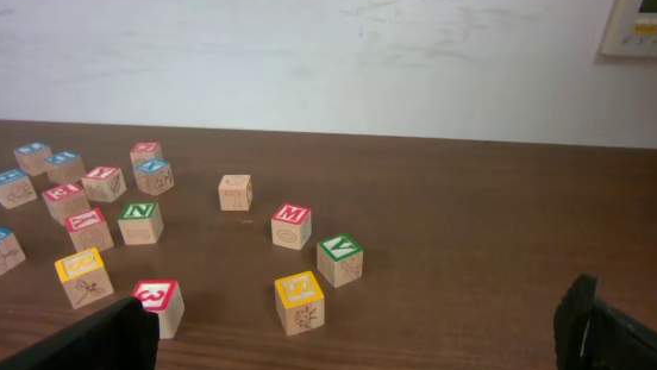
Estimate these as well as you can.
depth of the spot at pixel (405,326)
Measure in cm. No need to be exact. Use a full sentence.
Relative to the camera, the spot at pixel (405,326) sits at a depth of 30 cm.
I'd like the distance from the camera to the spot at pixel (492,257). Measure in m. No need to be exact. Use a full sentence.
In camera coordinates, the spot at pixel (492,257) has a depth of 0.37 m.
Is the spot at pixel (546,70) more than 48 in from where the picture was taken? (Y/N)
N
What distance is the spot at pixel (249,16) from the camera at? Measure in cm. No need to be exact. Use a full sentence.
Seen from the camera, the spot at pixel (249,16) lies at a depth of 54 cm.
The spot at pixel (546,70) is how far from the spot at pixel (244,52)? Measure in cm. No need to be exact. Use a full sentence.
The actual distance between the spot at pixel (244,52) and the spot at pixel (546,70) is close to 44 cm.
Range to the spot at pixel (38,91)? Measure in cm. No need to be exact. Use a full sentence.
The spot at pixel (38,91) lies at roughly 63 cm from the camera.
